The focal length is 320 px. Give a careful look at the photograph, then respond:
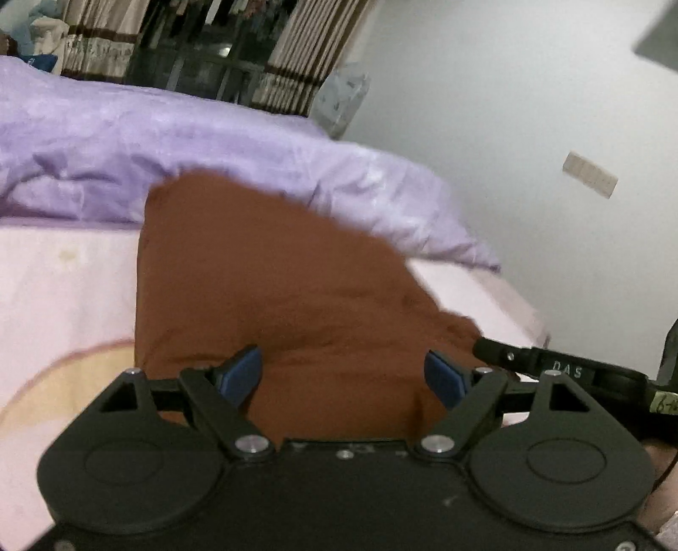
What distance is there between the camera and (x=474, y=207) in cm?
142.6

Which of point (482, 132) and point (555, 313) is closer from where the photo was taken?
point (555, 313)

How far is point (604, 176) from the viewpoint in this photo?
0.901m

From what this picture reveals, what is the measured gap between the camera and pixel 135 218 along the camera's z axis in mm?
344

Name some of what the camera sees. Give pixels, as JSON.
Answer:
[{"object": "pink bed", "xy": [55, 288]}, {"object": "purple quilt", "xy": [170, 144]}, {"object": "brown garment", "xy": [271, 288]}]

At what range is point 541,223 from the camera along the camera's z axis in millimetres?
1146

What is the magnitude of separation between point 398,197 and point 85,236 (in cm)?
66.5

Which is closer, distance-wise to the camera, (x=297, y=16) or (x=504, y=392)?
(x=504, y=392)

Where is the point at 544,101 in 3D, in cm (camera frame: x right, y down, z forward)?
(92.3, -80.2, 108.4)

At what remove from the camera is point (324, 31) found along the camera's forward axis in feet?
6.363

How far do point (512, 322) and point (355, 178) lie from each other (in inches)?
17.87

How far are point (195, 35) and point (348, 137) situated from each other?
1.938 m

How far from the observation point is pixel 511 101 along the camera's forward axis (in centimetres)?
122.9

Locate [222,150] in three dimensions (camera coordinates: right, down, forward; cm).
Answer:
(-22.8, -22.8, 51.9)

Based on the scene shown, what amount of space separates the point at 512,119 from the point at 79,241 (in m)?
1.639

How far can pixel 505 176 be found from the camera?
4.219 feet

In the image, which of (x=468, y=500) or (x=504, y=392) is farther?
(x=504, y=392)

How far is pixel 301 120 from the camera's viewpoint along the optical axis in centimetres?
175.3
